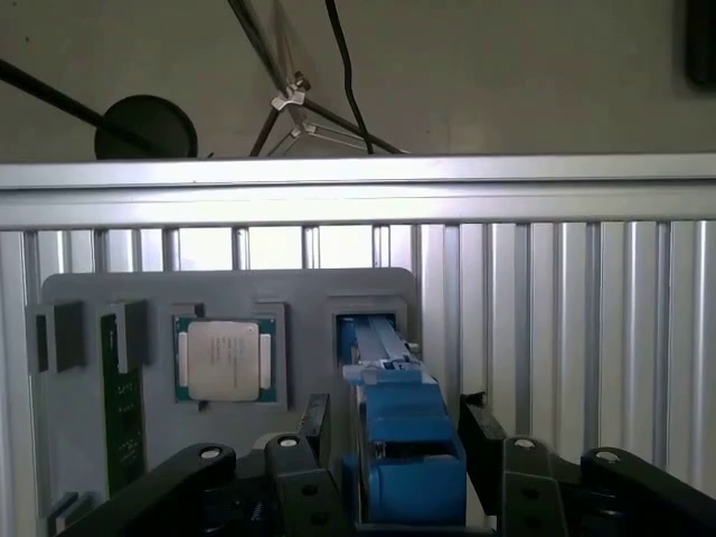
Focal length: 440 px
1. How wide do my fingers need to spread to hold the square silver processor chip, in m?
0.04
